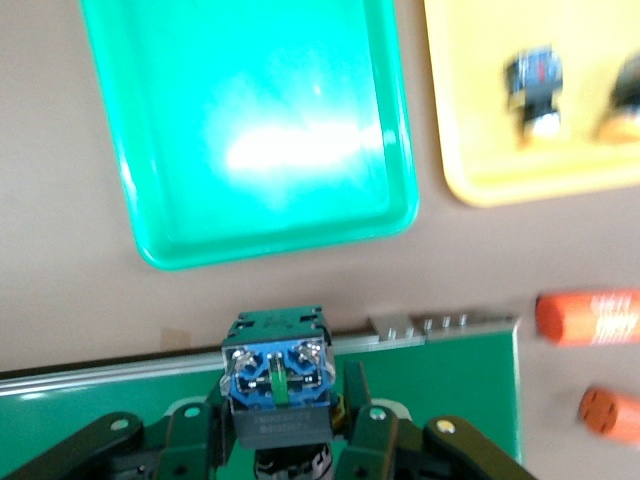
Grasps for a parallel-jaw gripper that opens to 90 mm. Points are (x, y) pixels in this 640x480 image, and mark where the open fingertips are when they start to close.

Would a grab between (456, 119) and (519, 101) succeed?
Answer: No

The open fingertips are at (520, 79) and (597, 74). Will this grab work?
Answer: No

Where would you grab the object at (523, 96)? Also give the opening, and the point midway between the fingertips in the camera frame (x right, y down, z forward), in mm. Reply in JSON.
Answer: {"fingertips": [[500, 107], [564, 90]], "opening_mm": 59, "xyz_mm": [188, -128, 344]}

